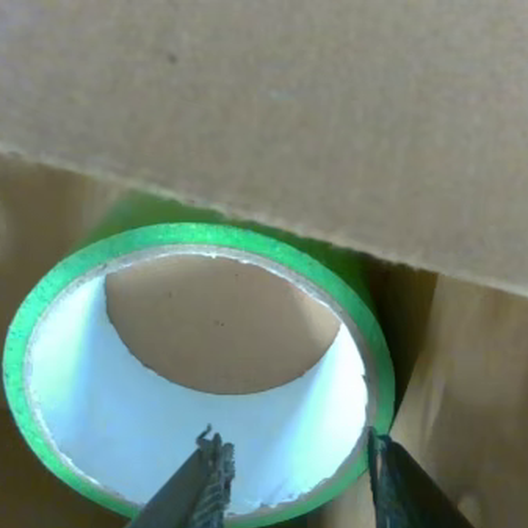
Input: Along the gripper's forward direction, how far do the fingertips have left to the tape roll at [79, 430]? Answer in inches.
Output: 1 in.
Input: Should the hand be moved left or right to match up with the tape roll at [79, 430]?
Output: Left.
